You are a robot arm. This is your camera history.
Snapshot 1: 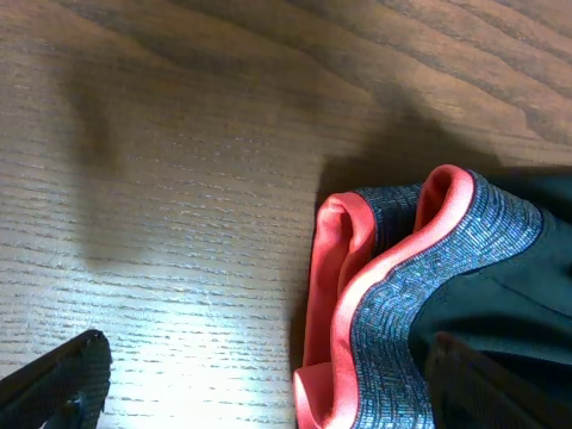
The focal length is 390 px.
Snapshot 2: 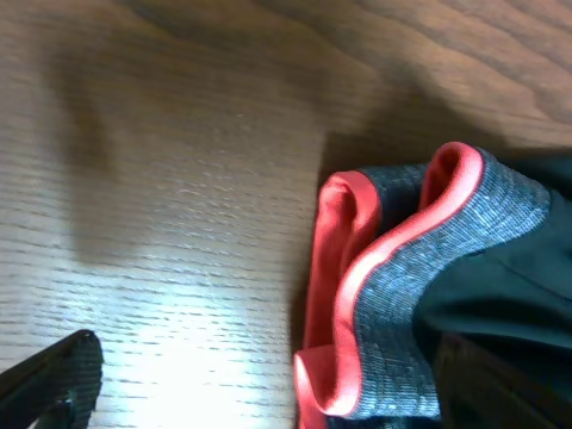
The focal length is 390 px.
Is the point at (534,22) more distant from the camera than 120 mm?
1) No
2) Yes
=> 2
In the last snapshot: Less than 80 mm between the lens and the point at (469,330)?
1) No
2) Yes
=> 1
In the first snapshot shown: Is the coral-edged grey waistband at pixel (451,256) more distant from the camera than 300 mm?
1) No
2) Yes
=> 1
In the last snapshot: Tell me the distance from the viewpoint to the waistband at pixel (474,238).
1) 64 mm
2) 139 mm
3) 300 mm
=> 2
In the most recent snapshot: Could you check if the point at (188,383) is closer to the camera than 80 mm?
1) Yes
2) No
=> 2
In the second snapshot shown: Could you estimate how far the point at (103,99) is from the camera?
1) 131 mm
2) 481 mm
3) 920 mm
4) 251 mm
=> 1
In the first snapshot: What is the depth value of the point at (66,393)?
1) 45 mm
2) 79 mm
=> 2
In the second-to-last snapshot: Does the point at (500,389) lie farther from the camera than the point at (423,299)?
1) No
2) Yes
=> 1
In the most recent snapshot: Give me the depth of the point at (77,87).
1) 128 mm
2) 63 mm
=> 1
